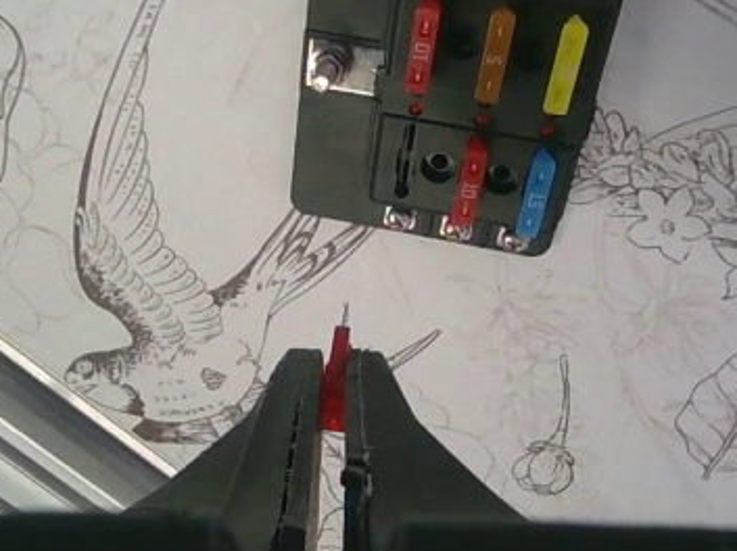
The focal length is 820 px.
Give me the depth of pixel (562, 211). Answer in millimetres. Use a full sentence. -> Pixel (562, 211) appears at a camera distance of 204 millimeters.
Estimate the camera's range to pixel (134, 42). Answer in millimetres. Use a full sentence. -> The picture puts pixel (134, 42) at a depth of 213 millimeters.
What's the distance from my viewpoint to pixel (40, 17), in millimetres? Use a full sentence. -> Measured from the camera, pixel (40, 17) is 213 millimeters away.
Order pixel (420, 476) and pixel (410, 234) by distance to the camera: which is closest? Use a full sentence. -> Looking at pixel (420, 476) and pixel (410, 234), what sits nearer the lens is pixel (420, 476).
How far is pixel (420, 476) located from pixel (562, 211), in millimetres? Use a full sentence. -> Pixel (420, 476) and pixel (562, 211) sit about 130 millimeters from each other.
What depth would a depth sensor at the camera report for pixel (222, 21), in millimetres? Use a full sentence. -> The distance from the camera to pixel (222, 21) is 206 millimeters.
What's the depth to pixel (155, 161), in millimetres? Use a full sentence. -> In camera coordinates, pixel (155, 161) has a depth of 230 millimeters.
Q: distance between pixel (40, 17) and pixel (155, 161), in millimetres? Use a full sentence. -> Between pixel (40, 17) and pixel (155, 161), the distance is 48 millimeters.
